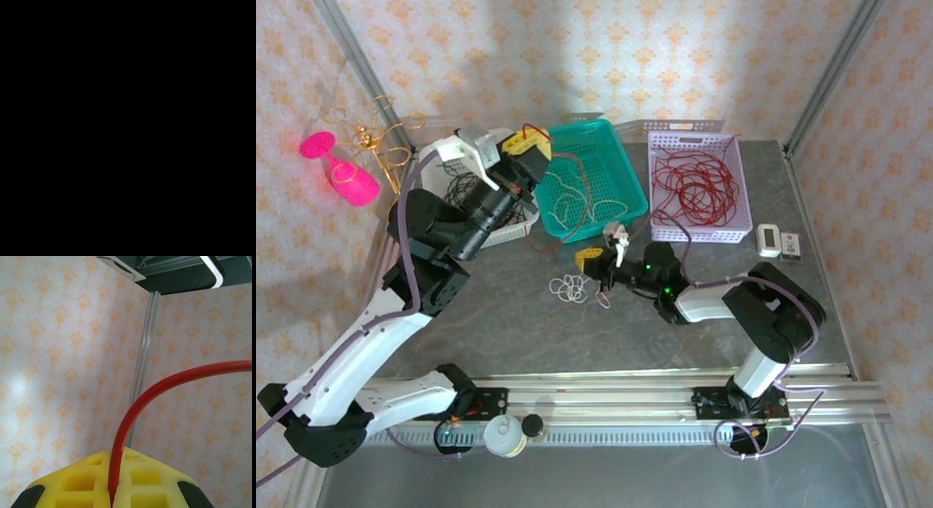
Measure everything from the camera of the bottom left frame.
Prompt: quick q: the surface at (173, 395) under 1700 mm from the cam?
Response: Yes

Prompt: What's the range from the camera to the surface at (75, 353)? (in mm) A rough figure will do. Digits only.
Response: 691

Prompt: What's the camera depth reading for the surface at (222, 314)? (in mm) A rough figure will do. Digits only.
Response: 738

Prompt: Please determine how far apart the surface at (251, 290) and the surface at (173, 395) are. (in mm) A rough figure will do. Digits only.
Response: 440

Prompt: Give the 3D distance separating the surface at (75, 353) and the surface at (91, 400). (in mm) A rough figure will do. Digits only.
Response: 192

